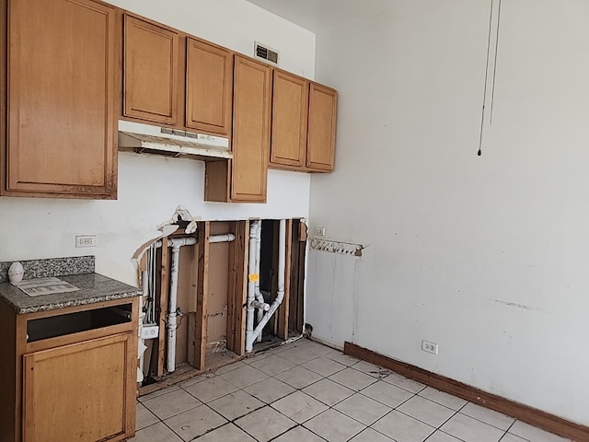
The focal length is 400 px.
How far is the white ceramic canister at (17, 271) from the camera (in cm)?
220.7
